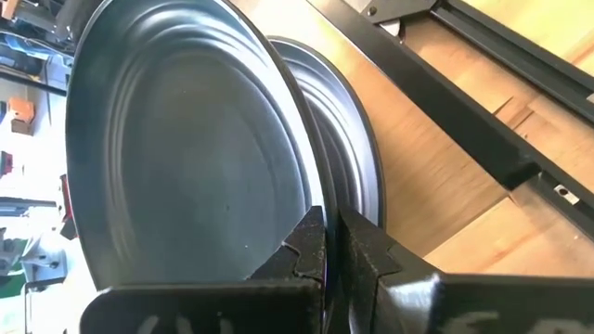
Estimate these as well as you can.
Kindly provide the distance between pixel x=398, y=73 and pixel x=577, y=188. The actual distance between pixel x=398, y=73 and pixel x=577, y=188 is close to 7.2 inches.
Estimate how far from the lens pixel x=398, y=73 is. Seen from the camera, pixel x=398, y=73 lies at a depth of 4.5 inches.
From the camera, how far is pixel x=437, y=198? By my estimate, pixel x=437, y=198 is 5.0 inches from the camera.
Which one is closer to the lens, pixel x=577, y=188 or pixel x=426, y=314, in this image? Pixel x=577, y=188 and pixel x=426, y=314 differ in depth, and the closer of them is pixel x=426, y=314.
For pixel x=27, y=141 and pixel x=399, y=265, whose distance to the camera is larger? Comparing pixel x=27, y=141 with pixel x=399, y=265, the object at greater depth is pixel x=27, y=141.
What's the depth of pixel x=468, y=29 in this frame? From the lens, pixel x=468, y=29 is about 10.3 inches away.
